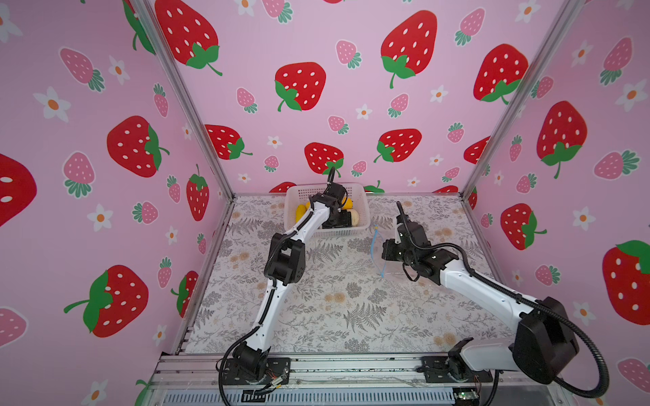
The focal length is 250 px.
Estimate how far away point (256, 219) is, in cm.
114.6
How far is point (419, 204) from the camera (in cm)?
120.7
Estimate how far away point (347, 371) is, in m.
0.769
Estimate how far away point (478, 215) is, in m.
1.178
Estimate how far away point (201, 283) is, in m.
0.988
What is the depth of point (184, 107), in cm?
89.1
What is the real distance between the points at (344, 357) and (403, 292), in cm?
31.0
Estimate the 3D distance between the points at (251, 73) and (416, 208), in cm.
88.4
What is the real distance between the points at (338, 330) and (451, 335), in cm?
37.6
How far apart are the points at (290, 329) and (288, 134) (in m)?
0.756
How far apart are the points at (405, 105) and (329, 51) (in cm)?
33.4
